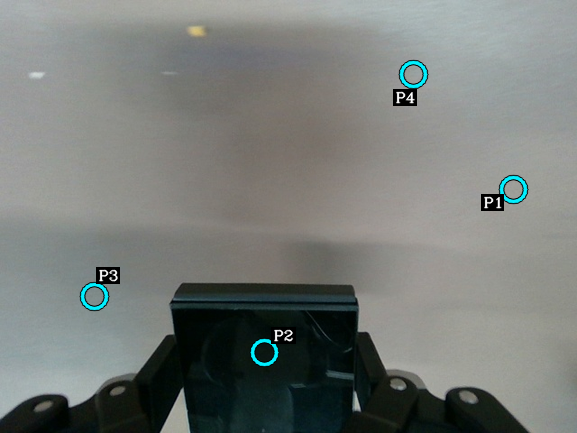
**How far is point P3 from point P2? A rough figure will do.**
Around 14 cm.

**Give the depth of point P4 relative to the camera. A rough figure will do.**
15 cm from the camera.

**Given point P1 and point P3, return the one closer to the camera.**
Point P1 is closer to the camera.

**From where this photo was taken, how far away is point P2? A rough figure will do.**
14 cm, roughly.

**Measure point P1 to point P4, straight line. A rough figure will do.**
About 7 cm apart.

